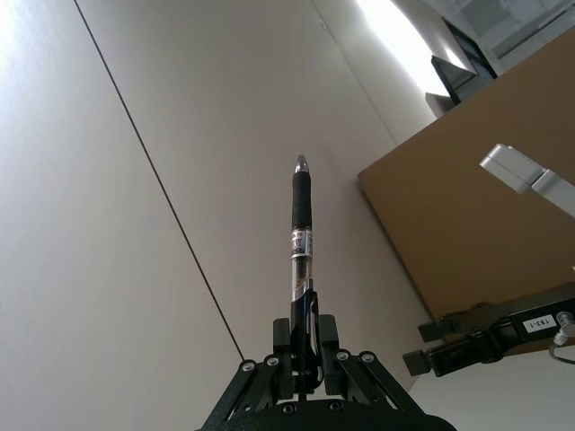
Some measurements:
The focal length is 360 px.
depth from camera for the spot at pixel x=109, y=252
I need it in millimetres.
503 mm
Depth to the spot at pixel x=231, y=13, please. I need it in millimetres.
954 mm
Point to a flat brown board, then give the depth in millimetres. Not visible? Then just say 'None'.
x=467, y=233, 838 mm
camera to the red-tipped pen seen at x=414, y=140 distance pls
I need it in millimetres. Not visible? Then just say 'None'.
None
